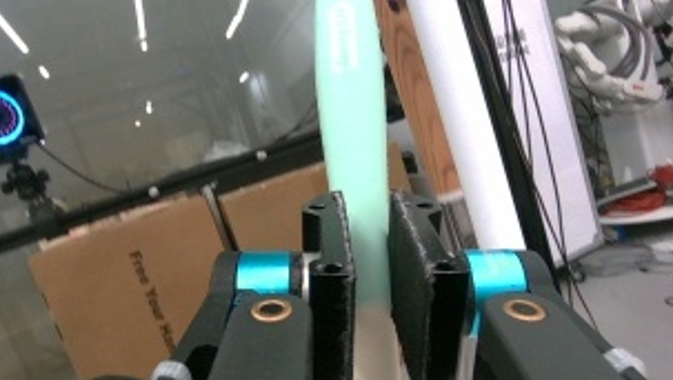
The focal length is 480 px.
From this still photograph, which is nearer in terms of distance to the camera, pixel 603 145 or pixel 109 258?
pixel 109 258

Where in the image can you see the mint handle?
(352,118)

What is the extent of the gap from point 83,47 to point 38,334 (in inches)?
54.86

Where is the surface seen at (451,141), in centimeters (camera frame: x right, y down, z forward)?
(4.8, -2.0, 20.7)

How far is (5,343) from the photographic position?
213.6cm

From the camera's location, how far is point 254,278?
78 mm

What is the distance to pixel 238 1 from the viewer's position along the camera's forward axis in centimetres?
263.2

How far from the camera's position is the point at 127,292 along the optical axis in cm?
164.6

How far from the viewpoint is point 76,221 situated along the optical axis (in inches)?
38.21

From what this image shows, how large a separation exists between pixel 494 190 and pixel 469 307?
136 mm

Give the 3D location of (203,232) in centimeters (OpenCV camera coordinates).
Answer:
(-48.9, 15.5, 174.1)

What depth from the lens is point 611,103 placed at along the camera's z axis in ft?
8.115

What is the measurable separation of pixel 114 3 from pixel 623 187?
2.763 meters

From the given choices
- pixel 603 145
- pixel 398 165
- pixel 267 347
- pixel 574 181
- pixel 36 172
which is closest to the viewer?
pixel 267 347

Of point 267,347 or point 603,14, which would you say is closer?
point 267,347

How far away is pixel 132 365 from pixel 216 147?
4.143 ft

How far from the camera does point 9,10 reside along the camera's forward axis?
7.209 ft

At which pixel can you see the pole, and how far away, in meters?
(451, 96), 0.202 meters

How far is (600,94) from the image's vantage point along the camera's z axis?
2425 millimetres
